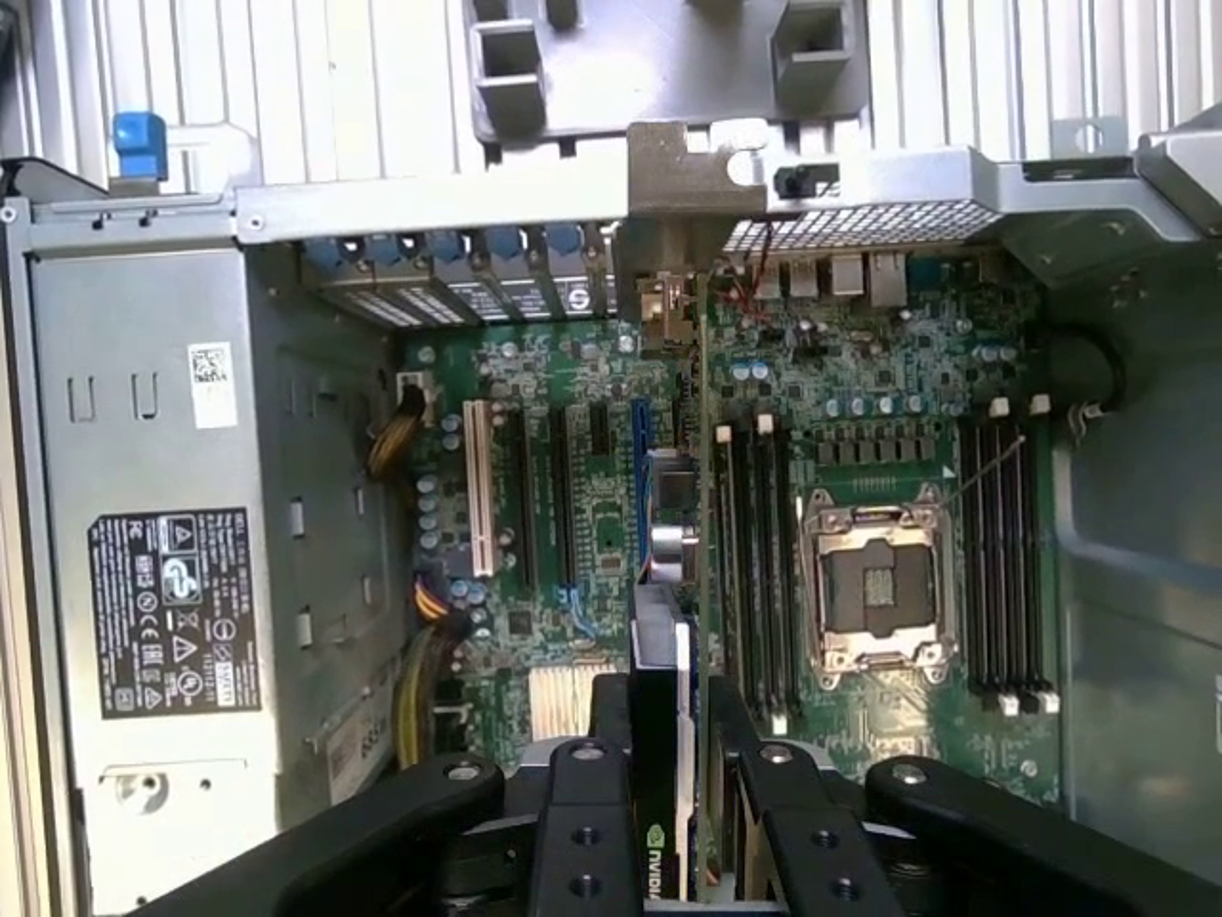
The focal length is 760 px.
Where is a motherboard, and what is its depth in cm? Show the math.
Position in the image: (881, 616)
Endpoints: (413, 540), (1048, 525)
Apparent size = √((1048 − 413)² + (540 − 525)²) = 635 px
Actual size ≈ 31.9 cm
Depth = focal length × actual size / apparent size = 760 × 31.9 / 635 = 38.2 cm
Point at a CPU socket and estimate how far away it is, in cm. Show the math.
Position in the image: (875, 562)
Endpoints: (875, 508), (883, 668)
Apparent size = √((883 − 875)² + (668 − 508)²) = 160 px
Actual size ≈ 8.1 cm
Depth = focal length × actual size / apparent size = 760 × 8.1 / 160 = 38.5 cm
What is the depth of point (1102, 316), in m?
0.334
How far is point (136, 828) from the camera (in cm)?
23.9
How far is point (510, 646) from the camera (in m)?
0.381
